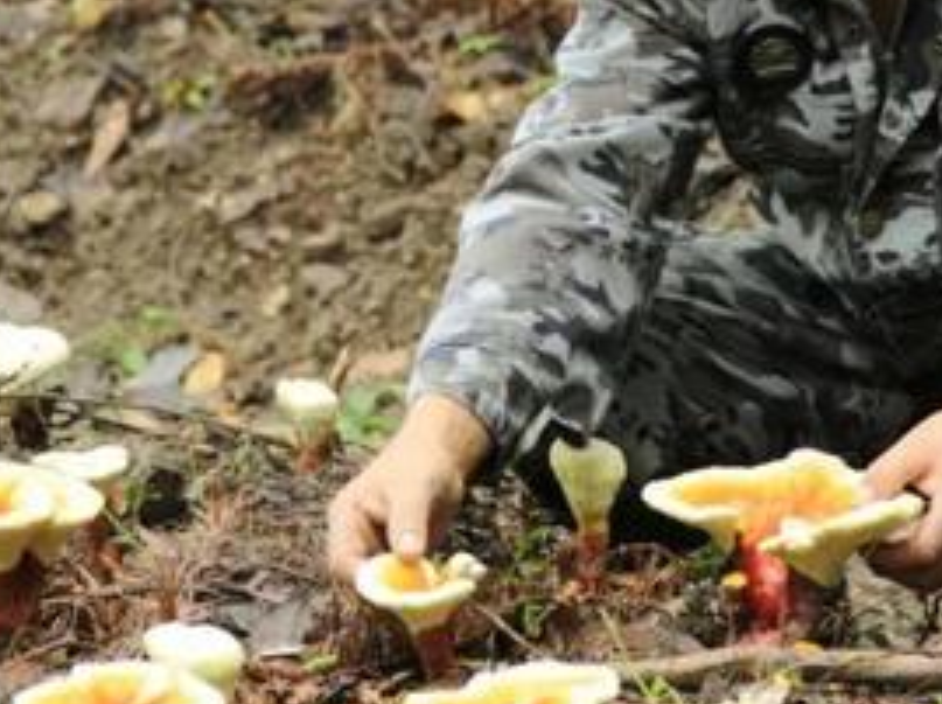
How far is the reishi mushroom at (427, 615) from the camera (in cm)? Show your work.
Opposite edges: (353, 582), (482, 582)
Real span ≈ 17.0 cm
Span in the image = 482 - 353 = 129 px
Focal length ≈ 2800 px
Distance = focal length · real span / span in the image = 2800 · 17.0 / 129 = 369.0 cm
